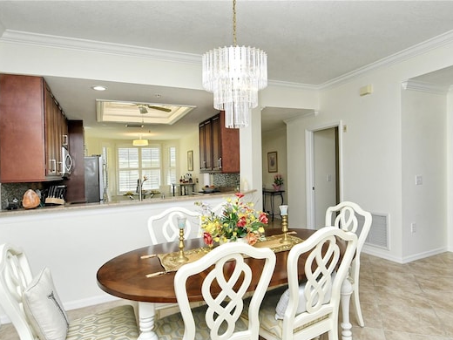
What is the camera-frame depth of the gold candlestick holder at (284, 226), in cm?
241.8
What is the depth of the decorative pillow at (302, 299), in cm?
168.3
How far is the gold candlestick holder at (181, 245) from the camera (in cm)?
194.7
